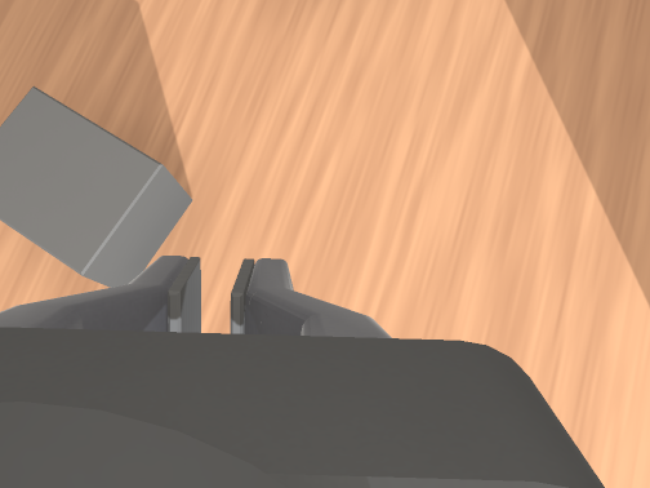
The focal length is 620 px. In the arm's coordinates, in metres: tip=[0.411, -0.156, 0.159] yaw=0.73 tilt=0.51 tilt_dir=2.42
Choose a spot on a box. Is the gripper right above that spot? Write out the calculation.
Box: pixel (75, 190)
Spot straight below the gripper: (286, 348)
Error right in the picture: about -0.072 m
Error up in the picture: about 0.050 m
Picture right, in the arm's axes = (cos(yaw), sin(yaw)) = (cos(0.73), sin(0.73)) = (0.745, 0.667)
Picture up, in the arm's axes = (-sin(yaw), cos(yaw)) = (-0.667, 0.745)
Move = error right * picture right + error up * picture up = -0.072 * (0.745, 0.667) + 0.050 * (-0.667, 0.745) = (-0.087, -0.011) m
Goal = tip + move = (0.411, -0.156) + (-0.087, -0.011) = (0.324, -0.167) m
Distance to move = sqrt((-0.087)^2 + (-0.011)^2) = 0.088 m
Lined up (within 0.02 m)? 0.088 >= 0.02, so no
